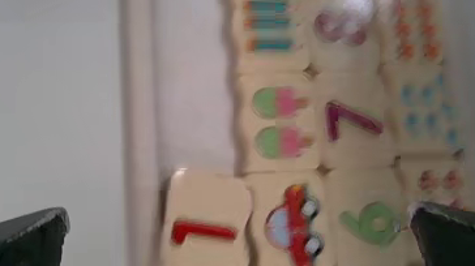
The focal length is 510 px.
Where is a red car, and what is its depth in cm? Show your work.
Position in the image: (289, 234)
Opposite edges: (265, 231), (309, 227)
Size in pixels = sqrt((309 - 265)^2 + (231 - 227)^2) = 44 px
Actual size: about 1.5 cm
Distance from the camera = focal length * actual size / size in pixels = 510 * 1.5 / 44 = 17.4 cm
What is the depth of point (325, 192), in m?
0.177
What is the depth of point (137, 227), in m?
0.164
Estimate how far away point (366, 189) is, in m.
0.180
